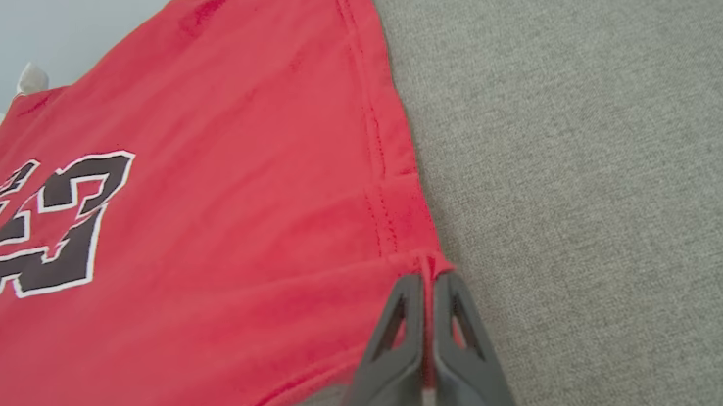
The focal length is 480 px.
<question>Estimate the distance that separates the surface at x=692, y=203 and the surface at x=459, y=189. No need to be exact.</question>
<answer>It comes to 8cm.</answer>
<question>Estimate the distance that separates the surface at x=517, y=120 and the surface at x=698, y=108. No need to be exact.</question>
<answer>It comes to 6cm.</answer>
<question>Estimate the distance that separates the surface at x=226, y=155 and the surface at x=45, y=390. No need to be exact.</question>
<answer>It comes to 12cm.</answer>
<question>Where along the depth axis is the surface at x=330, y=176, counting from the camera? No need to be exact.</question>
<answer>Looks like 20cm.</answer>
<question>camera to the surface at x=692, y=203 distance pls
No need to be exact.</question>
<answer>Somewhere near 13cm.</answer>
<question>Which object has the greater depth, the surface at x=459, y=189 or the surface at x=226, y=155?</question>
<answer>The surface at x=226, y=155 sits farther back.</answer>
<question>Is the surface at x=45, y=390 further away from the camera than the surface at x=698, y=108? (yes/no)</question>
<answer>Yes.</answer>
